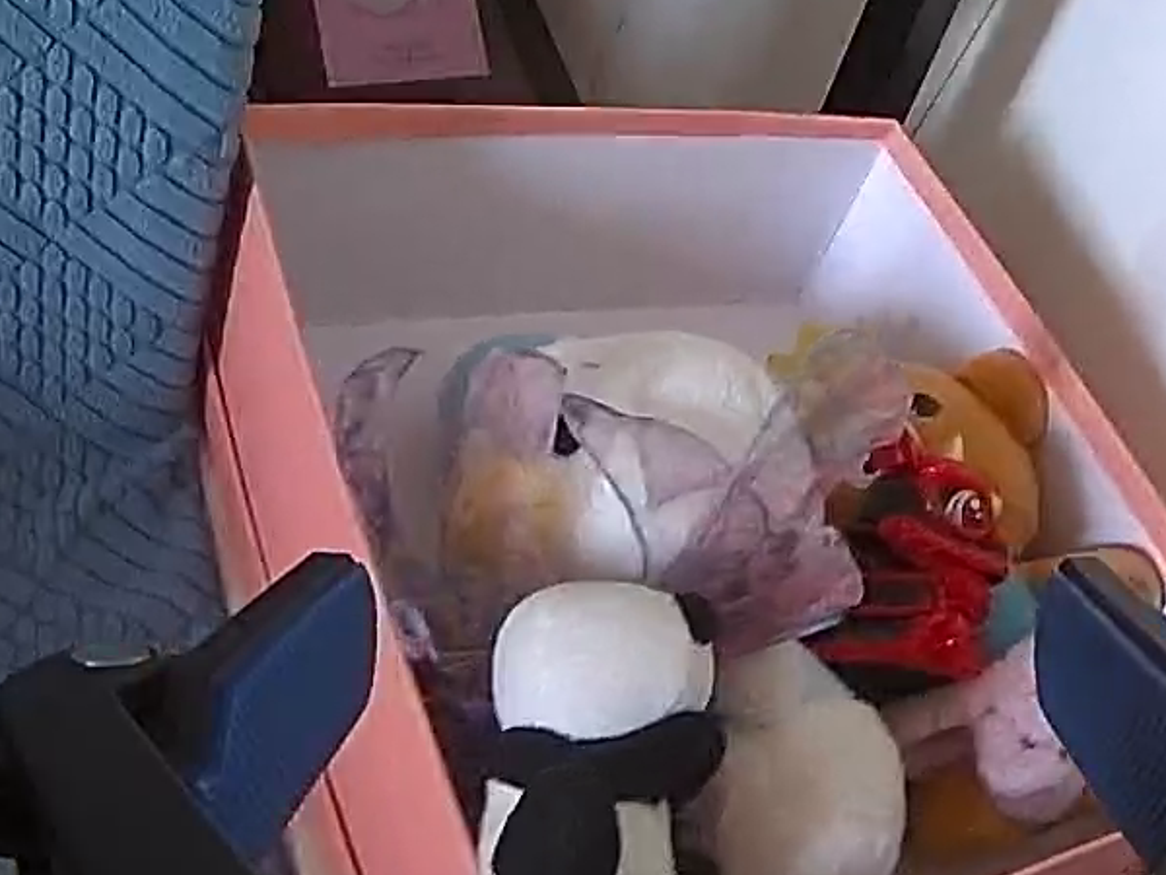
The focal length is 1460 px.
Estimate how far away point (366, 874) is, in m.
0.403
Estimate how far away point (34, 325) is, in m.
0.494
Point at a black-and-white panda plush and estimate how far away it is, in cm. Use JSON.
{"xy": [607, 737], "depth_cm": 35.9}
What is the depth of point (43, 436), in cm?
51.2
